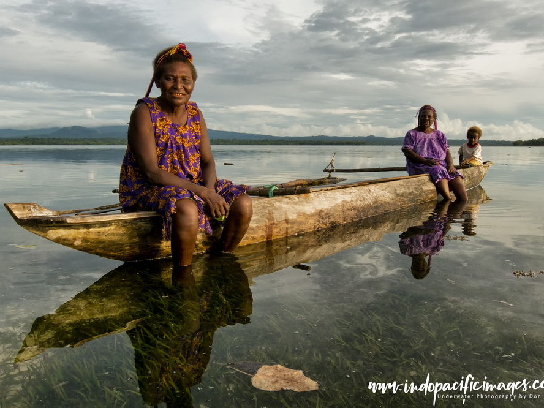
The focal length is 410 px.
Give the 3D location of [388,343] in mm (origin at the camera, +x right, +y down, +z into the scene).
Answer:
(629, 755, 2209)

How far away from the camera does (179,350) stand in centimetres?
215

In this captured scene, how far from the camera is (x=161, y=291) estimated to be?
304cm

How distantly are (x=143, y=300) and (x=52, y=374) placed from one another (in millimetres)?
964

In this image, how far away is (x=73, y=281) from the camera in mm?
3324

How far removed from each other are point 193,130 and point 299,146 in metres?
67.4

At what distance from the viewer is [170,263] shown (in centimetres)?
377

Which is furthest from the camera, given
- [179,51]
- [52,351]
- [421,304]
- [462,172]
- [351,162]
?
[351,162]

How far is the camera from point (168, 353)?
6.93 feet

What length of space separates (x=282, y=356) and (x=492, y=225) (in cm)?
443

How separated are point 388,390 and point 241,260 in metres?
2.20

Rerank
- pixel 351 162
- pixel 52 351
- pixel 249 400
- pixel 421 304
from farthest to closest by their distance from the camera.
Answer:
pixel 351 162 → pixel 421 304 → pixel 52 351 → pixel 249 400

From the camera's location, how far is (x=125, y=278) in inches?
133

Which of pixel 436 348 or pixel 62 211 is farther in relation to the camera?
pixel 62 211

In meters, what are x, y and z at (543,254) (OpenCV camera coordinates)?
(2.62, 0.49, 3.98)

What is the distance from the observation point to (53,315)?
8.64ft

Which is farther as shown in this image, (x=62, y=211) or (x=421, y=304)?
(x=62, y=211)

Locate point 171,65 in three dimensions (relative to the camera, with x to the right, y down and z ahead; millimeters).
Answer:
(-842, -1165, 3405)

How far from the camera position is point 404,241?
4579 millimetres

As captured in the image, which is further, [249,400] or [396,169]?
[396,169]

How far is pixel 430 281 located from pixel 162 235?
2235mm

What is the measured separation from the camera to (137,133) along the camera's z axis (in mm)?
3388

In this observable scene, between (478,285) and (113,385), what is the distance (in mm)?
2601
